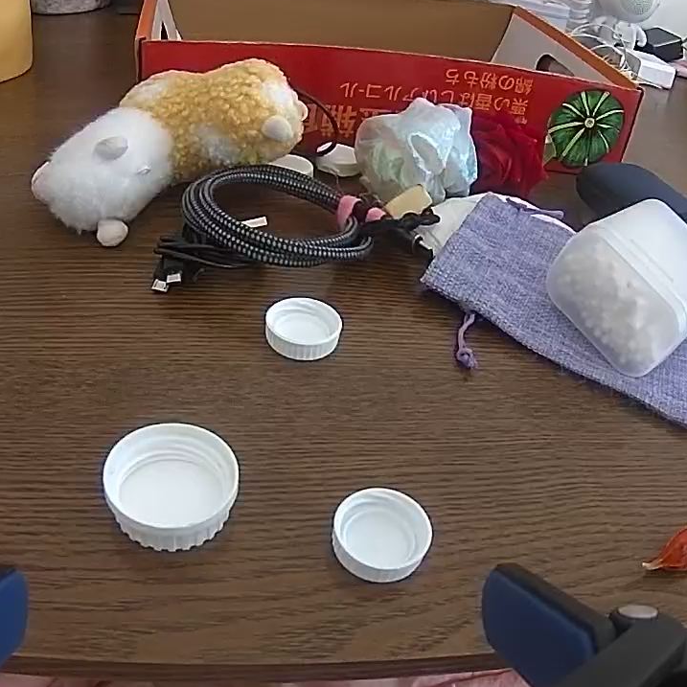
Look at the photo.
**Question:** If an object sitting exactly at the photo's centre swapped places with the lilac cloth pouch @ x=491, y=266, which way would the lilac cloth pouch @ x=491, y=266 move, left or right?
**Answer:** Left

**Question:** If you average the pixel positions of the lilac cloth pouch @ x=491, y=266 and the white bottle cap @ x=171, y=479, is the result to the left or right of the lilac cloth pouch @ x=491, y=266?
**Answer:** Left

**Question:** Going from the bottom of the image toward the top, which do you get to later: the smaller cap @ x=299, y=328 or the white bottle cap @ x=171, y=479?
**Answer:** The smaller cap

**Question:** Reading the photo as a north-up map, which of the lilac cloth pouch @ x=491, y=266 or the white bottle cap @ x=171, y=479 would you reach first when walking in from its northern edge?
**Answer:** The lilac cloth pouch

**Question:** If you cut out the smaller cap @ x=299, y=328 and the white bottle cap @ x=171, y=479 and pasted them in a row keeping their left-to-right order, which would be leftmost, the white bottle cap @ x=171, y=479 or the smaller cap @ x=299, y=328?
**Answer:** The white bottle cap

